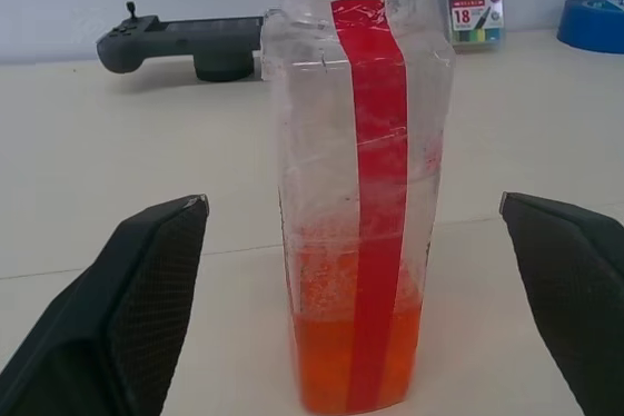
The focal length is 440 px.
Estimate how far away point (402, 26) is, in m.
0.10
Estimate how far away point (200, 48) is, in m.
0.43
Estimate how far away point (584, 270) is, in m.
0.07
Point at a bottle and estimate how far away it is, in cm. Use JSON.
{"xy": [358, 56], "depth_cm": 9.5}
